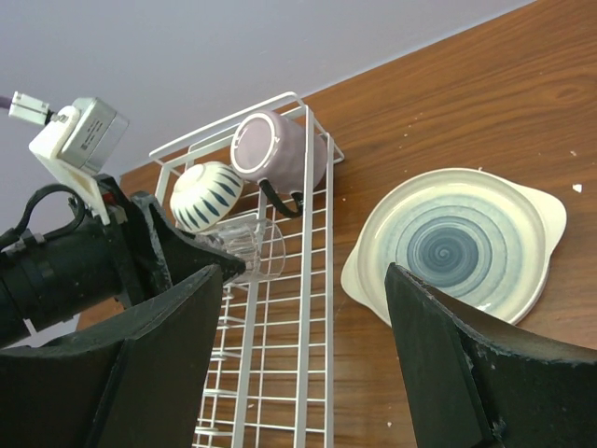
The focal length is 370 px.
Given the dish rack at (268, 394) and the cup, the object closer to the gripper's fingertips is the cup.
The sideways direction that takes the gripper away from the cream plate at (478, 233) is left.
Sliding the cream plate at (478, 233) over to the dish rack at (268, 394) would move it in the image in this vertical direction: down.
